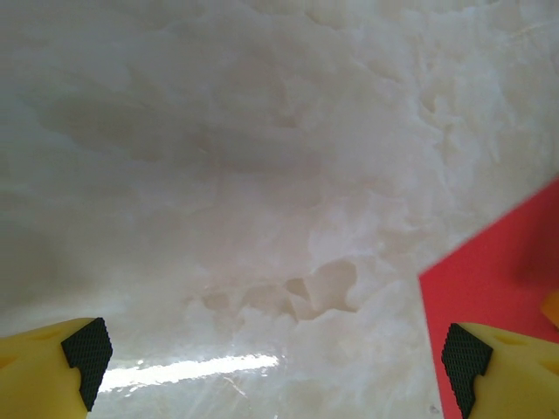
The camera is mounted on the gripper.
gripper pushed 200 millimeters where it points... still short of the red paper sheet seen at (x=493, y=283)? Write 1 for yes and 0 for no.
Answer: 0
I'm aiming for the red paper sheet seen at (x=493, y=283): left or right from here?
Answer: right
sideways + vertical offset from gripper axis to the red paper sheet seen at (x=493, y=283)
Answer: right 147 millimeters; down 72 millimeters
